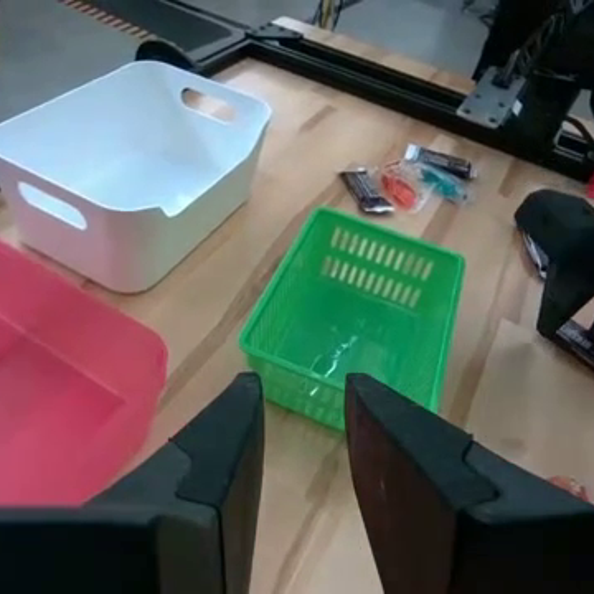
how much distance between gripper fingers and the basket at pixel (357, 306)
Use metres. Return JSON. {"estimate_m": 0.302}
